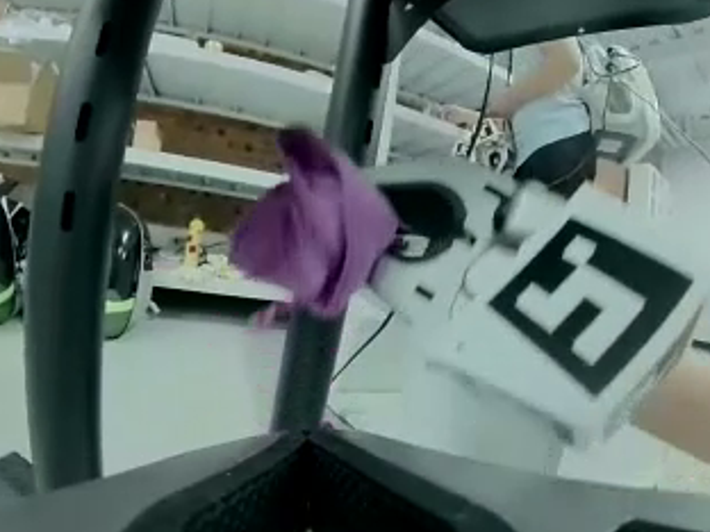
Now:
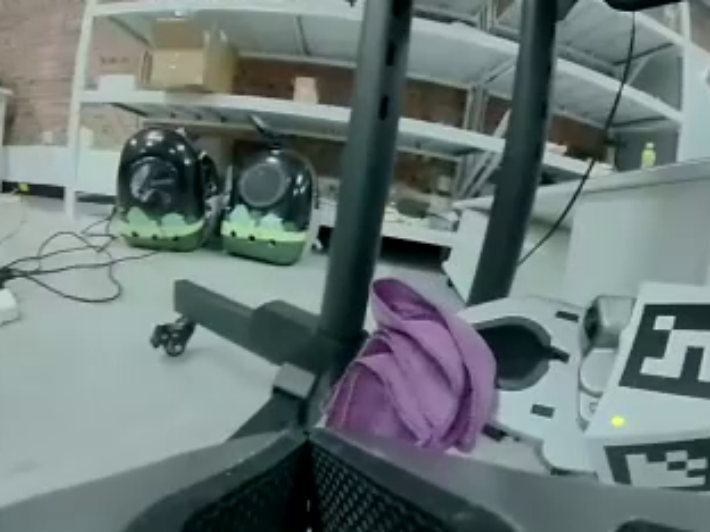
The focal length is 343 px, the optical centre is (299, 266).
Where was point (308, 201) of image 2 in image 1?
[135, 262]
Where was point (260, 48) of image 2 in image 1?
hidden
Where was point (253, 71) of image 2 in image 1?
hidden
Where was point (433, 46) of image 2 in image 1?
[284, 94]
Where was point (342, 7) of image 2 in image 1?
[191, 48]
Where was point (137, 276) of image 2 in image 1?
out of view
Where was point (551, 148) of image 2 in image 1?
hidden
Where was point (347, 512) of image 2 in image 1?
on the gripper
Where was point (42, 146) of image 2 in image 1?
out of view
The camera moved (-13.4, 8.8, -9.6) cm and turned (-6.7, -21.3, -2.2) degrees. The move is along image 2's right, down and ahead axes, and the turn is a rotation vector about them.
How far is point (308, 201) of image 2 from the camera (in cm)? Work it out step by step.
Same point in image 1: (135, 262)
Lens distortion: too large to triangulate
Estimated depth ≈ 118.0 cm
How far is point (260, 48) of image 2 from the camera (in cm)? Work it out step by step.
Same point in image 1: hidden, so can't triangulate
Estimated depth ≈ 173.8 cm
